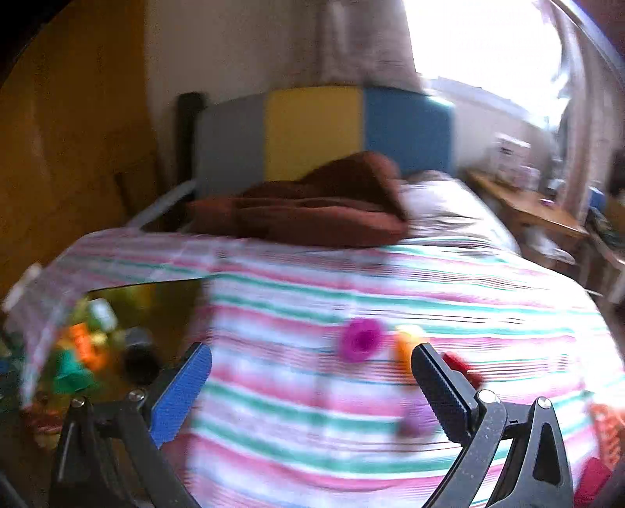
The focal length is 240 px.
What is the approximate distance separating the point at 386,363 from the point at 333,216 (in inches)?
10.33

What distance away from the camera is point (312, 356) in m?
0.27

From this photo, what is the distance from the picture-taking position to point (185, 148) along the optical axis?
0.99m

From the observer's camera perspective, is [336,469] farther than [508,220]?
No

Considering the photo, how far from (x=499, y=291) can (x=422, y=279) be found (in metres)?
0.16

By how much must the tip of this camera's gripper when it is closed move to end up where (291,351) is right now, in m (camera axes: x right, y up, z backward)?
(-0.024, -0.057, -0.150)

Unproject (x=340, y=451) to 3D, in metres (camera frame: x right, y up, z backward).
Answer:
(0.028, -0.170, -0.183)

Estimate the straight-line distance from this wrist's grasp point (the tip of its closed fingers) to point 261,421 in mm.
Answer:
148

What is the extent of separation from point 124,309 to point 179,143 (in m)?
1.05

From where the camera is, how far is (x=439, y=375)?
0.08 m

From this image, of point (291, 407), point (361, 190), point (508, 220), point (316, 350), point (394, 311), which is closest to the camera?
point (291, 407)

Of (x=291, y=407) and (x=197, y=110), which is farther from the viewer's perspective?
(x=197, y=110)

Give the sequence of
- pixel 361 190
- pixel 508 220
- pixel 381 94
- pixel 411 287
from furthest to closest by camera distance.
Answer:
pixel 381 94 → pixel 508 220 → pixel 361 190 → pixel 411 287

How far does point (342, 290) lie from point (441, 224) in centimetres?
34.0

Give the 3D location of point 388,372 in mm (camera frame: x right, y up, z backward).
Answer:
(90, -115, -252)

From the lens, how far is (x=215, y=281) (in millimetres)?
377

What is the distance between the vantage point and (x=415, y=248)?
1.438 feet

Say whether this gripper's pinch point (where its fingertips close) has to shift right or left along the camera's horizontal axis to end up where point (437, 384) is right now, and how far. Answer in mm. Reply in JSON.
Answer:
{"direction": "right", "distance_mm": 50}

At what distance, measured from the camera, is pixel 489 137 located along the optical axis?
84.6 cm

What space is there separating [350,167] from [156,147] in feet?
4.55

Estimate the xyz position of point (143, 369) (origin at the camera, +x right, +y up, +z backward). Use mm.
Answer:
(-195, -112, -215)

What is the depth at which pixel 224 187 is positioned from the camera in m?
0.97

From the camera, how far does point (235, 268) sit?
0.40 metres

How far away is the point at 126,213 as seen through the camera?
105.1 cm

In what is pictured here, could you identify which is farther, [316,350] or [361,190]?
[361,190]

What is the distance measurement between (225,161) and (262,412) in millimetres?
998

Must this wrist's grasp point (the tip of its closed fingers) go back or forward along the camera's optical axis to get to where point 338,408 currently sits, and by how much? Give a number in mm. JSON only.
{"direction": "forward", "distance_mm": 92}
